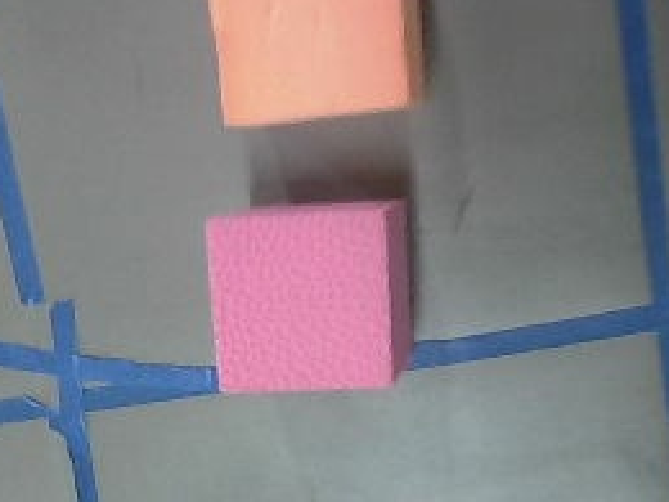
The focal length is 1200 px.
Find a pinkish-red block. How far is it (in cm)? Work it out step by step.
Position in the image: (312, 297)
Opposite edges: (305, 207), (314, 390)
Span in the image = sqrt((314 - 305)^2 + (390 - 207)^2) = 183 px
Real span ≈ 6.0 cm
Distance from the camera = focal length * real span / span in the image = 1200 * 6.0 / 183 = 39.3 cm
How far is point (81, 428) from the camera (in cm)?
47.1
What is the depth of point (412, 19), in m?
0.39
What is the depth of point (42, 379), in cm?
46.7
